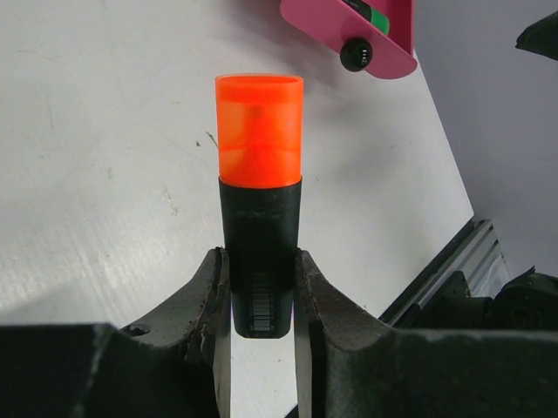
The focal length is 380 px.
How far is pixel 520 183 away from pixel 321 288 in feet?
2.373

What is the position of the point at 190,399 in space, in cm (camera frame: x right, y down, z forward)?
(-1.4, 3.1, 6.0)

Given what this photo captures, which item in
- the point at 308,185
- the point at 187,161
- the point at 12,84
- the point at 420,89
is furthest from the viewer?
the point at 420,89

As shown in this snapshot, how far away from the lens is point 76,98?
0.807ft

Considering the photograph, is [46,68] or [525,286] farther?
[525,286]

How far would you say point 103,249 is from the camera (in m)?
0.237

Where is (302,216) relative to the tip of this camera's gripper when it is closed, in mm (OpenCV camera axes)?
(28, -13, 223)

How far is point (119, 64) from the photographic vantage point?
0.274 metres

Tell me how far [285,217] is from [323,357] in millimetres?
65

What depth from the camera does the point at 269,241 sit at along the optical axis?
12.8 centimetres

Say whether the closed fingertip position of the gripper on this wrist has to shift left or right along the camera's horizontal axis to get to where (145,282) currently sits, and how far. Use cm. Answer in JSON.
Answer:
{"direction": "left", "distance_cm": 8.5}

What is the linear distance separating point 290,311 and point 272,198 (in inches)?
2.01

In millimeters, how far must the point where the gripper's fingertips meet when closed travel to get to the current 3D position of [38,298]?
146

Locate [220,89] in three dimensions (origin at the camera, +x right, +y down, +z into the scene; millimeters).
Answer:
(-17, -35, 110)

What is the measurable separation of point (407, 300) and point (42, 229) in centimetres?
40.5

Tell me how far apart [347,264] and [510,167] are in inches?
18.32

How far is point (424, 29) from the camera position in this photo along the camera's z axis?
70.6cm

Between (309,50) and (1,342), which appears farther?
(309,50)

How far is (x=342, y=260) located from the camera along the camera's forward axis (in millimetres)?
399

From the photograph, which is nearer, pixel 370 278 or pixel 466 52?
pixel 370 278

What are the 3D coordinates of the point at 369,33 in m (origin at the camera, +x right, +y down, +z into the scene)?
(0.082, -0.161, 0.349)

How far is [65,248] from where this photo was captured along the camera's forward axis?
22.3 cm

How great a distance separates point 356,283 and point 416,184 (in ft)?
0.716

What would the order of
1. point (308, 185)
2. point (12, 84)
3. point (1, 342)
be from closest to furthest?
point (1, 342), point (12, 84), point (308, 185)

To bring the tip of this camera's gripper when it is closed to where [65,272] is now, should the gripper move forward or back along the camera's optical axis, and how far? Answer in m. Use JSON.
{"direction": "forward", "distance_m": 0.071}

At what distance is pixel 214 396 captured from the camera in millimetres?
79

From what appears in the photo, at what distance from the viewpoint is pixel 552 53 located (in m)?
0.310
